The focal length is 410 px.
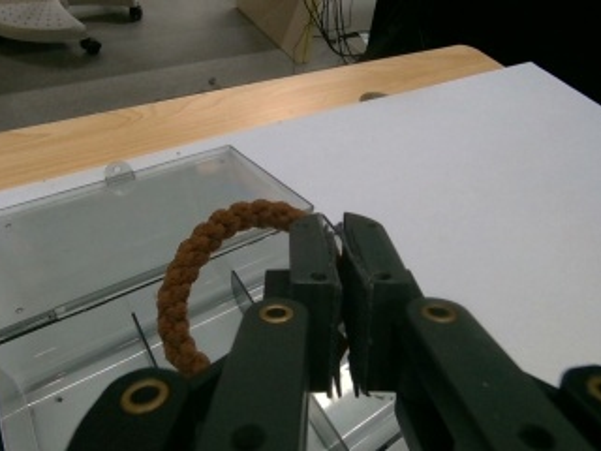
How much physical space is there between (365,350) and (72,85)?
1594mm

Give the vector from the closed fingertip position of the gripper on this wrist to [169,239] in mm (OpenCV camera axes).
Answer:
(-92, 2, 150)

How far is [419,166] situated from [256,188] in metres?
0.16

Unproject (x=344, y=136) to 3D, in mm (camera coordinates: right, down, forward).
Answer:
(41, -83, 379)

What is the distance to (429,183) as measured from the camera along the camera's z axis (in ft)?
1.17

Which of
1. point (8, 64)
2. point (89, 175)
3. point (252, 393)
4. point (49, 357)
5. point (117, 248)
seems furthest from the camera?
point (8, 64)

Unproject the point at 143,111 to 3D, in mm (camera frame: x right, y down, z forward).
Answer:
(-153, -110, 392)

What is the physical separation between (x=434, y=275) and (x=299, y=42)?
5.092ft

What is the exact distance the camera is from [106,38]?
160.0 centimetres

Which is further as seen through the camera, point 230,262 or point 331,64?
point 331,64

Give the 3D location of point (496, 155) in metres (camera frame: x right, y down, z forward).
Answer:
(0.191, -0.068, 0.399)

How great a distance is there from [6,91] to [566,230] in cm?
158.8

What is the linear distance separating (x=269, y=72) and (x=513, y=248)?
4.795 ft

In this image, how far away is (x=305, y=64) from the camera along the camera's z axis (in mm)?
1681

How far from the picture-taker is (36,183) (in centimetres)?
28.7

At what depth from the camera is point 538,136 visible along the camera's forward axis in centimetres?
43.5

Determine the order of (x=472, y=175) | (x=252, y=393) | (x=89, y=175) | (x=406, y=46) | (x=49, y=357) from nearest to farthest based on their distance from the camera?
(x=252, y=393) → (x=49, y=357) → (x=89, y=175) → (x=472, y=175) → (x=406, y=46)

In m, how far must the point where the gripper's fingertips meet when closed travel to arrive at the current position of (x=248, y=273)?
0.15

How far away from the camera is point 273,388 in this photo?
0.180ft

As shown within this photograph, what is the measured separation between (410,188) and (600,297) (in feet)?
0.52

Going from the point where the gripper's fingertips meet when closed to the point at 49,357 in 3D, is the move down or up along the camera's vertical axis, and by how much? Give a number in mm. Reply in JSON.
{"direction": "down", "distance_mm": 58}

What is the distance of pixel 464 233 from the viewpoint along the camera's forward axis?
0.32 m

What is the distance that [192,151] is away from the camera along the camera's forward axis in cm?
33.5

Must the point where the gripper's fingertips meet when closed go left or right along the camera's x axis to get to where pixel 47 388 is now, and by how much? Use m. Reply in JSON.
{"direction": "left", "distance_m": 0.134}

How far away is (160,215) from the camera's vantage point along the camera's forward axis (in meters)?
0.28

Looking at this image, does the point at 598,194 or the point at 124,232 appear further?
the point at 598,194

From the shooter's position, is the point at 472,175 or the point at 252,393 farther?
the point at 472,175
